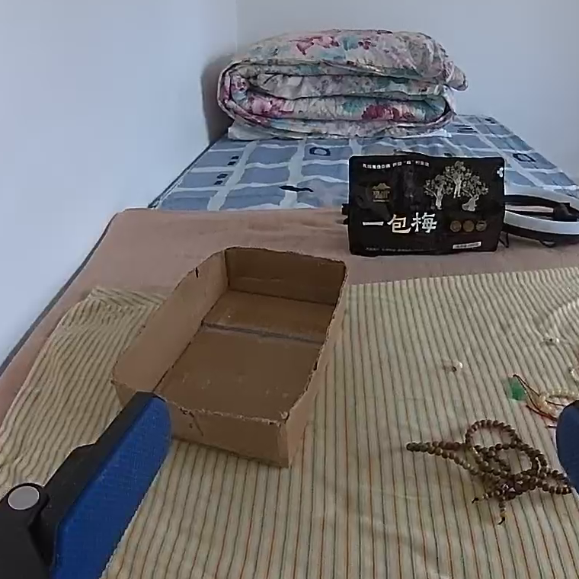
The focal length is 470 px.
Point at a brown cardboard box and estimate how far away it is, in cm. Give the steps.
Position in the image: (235, 348)
Edges: (150, 315), (320, 368)
Apparent span = √((320 − 150)² + (368 − 315)²) = 178 px
Real span ≈ 18.3 cm
Depth = focal length × real span / apparent span = 470 × 18.3 / 178 = 48.3 cm
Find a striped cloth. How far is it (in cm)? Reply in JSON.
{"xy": [354, 571], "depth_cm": 28.4}
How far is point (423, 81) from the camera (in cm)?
130.9
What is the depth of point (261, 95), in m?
1.306
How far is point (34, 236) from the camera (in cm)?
53.7
